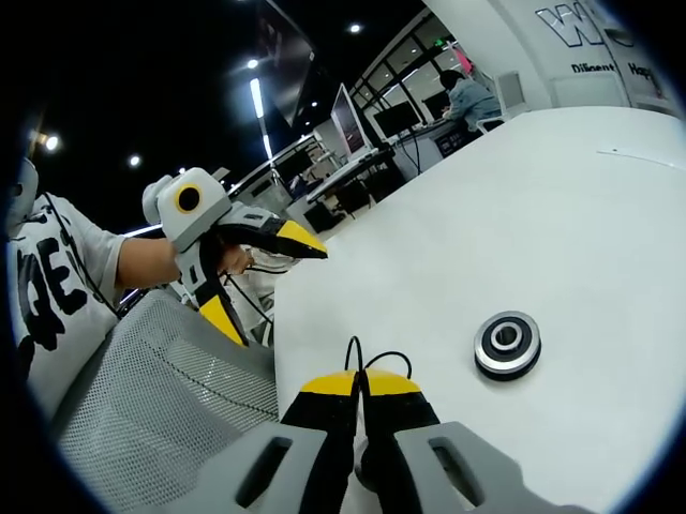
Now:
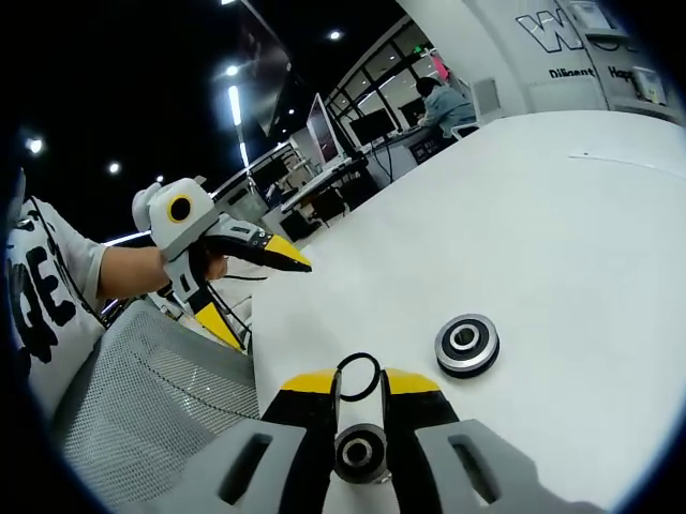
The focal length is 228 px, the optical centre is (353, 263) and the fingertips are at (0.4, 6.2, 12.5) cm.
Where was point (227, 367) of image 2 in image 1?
[247, 359]
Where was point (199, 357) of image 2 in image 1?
[218, 348]
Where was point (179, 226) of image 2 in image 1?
[188, 216]
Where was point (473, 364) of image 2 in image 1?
[515, 366]
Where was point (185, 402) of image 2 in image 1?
[200, 395]
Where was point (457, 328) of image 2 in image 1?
[498, 326]
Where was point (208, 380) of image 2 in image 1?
[226, 373]
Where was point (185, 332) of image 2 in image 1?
[204, 322]
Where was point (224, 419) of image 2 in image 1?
[242, 412]
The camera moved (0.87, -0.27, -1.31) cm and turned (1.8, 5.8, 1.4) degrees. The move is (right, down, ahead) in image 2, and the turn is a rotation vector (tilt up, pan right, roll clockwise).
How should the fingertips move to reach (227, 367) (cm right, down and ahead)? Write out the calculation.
Same point in image 1: (247, 359)
Lens distortion: too large to triangulate
Depth ≈ 24.3 cm
Right of the camera ≈ -16.6 cm
Down from the camera ≈ 13.7 cm
Offset = (right, down, depth) − fingertips = (-16.6, 13.7, 24.3) − (0.4, 6.2, 12.5) = (-17.0, 7.5, 11.8) cm
Would closing now pinch that exact spot? no
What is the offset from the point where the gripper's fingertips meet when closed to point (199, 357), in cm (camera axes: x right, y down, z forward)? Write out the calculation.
Same point in image 1: (218, 348)
Lens distortion: too large to triangulate
Depth ≈ 22.3 cm
Right of the camera ≈ -19.6 cm
Down from the camera ≈ 11.9 cm
Offset = (right, down, depth) − fingertips = (-19.6, 11.9, 22.3) − (0.4, 6.2, 12.5) = (-20.0, 5.7, 9.8) cm
Would closing now pinch that exact spot? no
